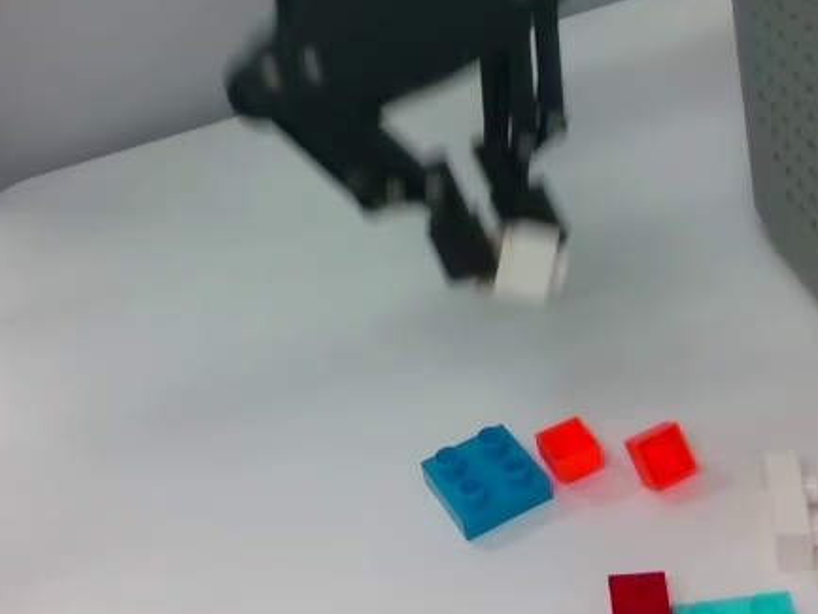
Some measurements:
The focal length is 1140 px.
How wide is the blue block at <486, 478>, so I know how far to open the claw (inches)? 1.3 in
